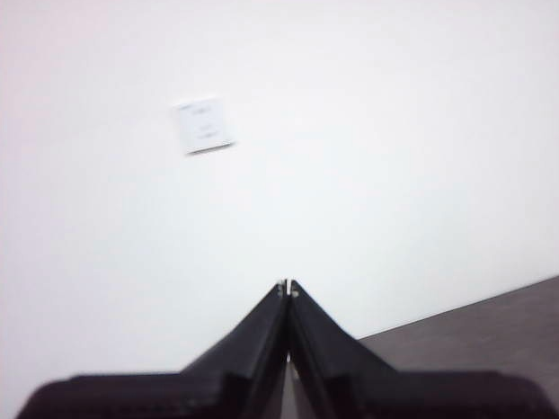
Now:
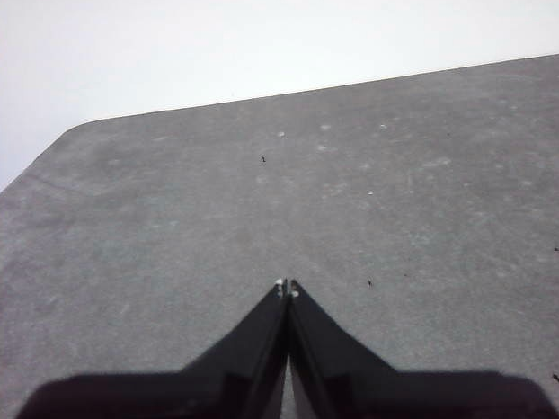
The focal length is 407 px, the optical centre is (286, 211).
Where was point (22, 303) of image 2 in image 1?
out of view
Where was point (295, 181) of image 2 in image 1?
out of view
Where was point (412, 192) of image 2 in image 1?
out of view
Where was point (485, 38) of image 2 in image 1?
[411, 302]
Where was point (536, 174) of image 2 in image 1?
out of view
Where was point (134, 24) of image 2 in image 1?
[117, 346]
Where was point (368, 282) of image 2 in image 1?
out of view
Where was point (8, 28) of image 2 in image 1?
[0, 367]
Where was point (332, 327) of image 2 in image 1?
on the gripper
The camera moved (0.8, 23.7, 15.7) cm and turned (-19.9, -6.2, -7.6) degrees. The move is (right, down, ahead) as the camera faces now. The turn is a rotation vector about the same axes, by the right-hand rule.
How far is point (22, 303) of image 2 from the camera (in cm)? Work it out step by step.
Same point in image 1: out of view, so can't triangulate
Depth by eye ≈ 33.8 cm
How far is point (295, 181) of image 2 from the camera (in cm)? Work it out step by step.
Same point in image 1: out of view, so can't triangulate
Depth by eye ≈ 46.2 cm
